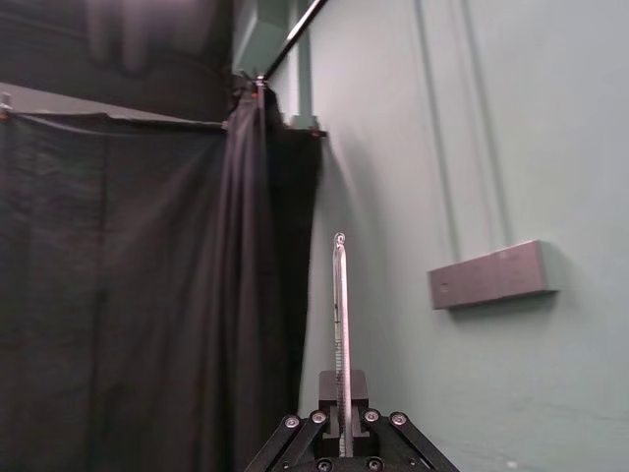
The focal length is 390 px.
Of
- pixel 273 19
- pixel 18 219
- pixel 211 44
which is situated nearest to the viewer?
pixel 18 219

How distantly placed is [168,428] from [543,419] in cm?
95.1

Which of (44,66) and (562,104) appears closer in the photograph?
(562,104)

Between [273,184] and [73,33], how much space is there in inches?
92.27

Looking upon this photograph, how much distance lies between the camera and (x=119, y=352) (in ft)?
3.650

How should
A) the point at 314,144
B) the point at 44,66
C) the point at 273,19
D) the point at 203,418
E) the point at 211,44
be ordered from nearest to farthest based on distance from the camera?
the point at 203,418 < the point at 314,144 < the point at 273,19 < the point at 44,66 < the point at 211,44

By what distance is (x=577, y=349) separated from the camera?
0.611 meters

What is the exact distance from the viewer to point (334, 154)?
1380 mm

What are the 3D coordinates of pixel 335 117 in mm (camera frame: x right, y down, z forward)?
(62, -451, 1397)

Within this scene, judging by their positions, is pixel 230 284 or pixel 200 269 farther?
pixel 200 269

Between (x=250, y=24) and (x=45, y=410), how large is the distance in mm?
1777

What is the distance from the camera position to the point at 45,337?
42.18 inches

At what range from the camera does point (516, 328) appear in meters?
0.706

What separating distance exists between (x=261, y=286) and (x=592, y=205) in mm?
722

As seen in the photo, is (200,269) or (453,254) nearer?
(453,254)

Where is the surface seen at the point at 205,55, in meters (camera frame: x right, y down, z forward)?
(-0.890, -1.479, 3.045)

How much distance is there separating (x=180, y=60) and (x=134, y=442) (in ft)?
9.126

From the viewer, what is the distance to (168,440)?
1087mm

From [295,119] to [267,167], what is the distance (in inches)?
18.35

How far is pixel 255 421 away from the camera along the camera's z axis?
892 millimetres

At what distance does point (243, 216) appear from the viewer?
42.47 inches

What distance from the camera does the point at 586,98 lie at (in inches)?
24.78

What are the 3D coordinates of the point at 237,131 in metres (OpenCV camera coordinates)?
(-0.256, -0.351, 1.221)
